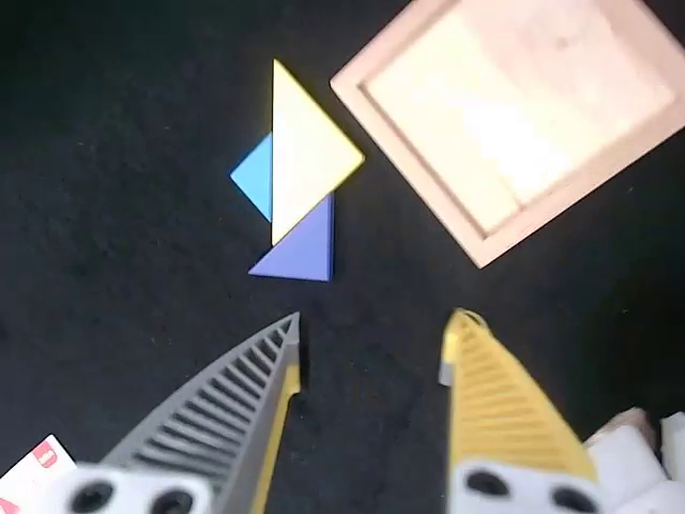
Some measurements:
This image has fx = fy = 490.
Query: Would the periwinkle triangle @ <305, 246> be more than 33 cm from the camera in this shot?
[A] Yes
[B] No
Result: B
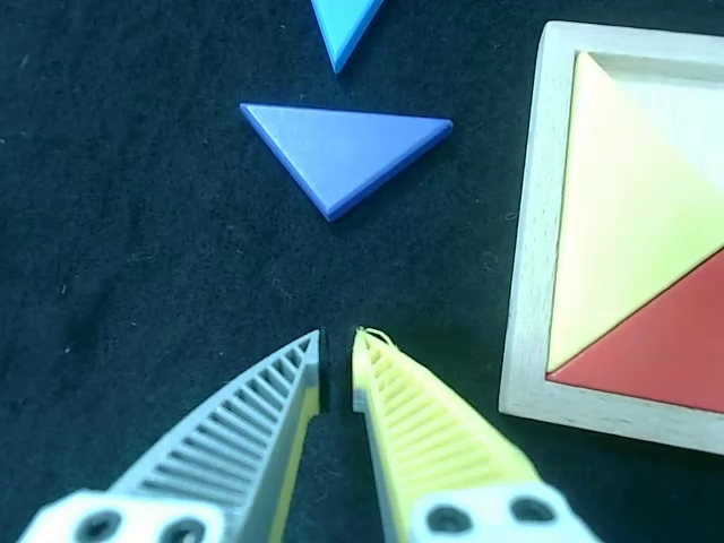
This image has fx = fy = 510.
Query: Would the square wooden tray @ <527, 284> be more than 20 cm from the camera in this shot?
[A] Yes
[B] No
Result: B
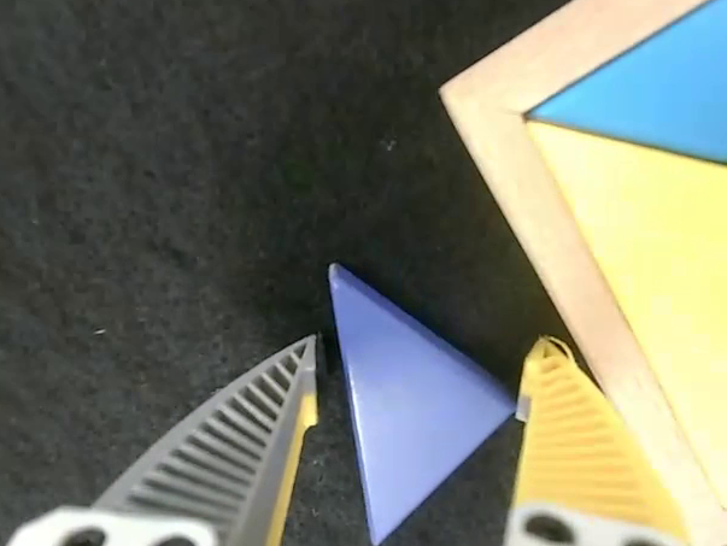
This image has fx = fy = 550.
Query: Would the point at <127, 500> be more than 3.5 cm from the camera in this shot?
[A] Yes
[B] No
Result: A
